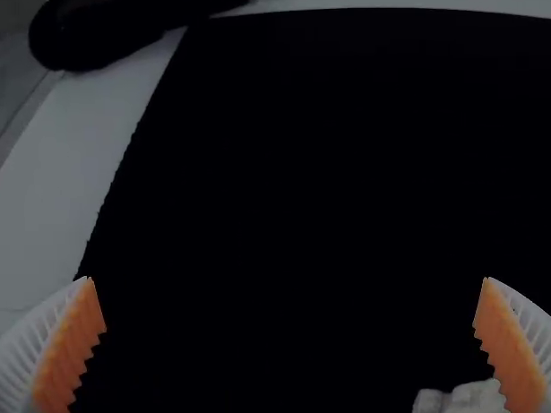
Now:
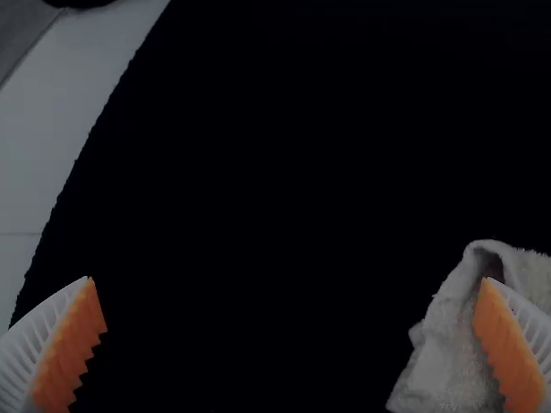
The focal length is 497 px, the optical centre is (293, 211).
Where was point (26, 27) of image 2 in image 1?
[22, 75]
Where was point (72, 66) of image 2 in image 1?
[75, 136]
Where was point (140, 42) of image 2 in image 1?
[140, 110]
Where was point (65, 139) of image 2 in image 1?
[76, 215]
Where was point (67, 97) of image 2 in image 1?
[73, 170]
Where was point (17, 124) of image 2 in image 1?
[26, 197]
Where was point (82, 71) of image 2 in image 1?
[86, 141]
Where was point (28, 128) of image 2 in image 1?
[37, 202]
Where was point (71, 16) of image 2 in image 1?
[68, 80]
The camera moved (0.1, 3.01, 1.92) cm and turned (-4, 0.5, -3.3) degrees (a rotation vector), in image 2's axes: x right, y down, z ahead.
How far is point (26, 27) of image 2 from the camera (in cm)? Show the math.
Match in image 1: (22, 75)
Lens distortion: too large to triangulate
Depth: about 257.1 cm
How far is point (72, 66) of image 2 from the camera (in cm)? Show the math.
Match in image 1: (75, 136)
Lens distortion: too large to triangulate
Depth: about 52.8 cm
